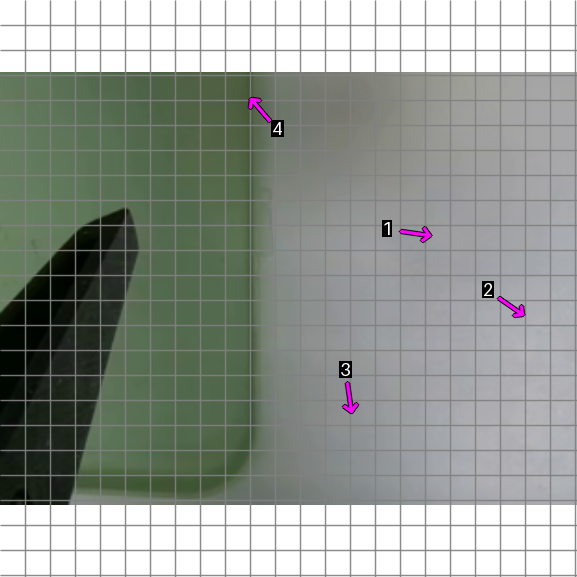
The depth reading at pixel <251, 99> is two hundred ninety-nine millimetres.
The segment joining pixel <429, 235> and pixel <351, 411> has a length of eighty-nine millimetres.
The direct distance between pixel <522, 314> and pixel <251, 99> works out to one hundred fifty-six millimetres.
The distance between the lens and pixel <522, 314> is two hundred ninety-five millimetres.
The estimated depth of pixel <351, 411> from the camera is three hundred ten millimetres.
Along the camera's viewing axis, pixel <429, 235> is two hundred ninety-seven millimetres out.
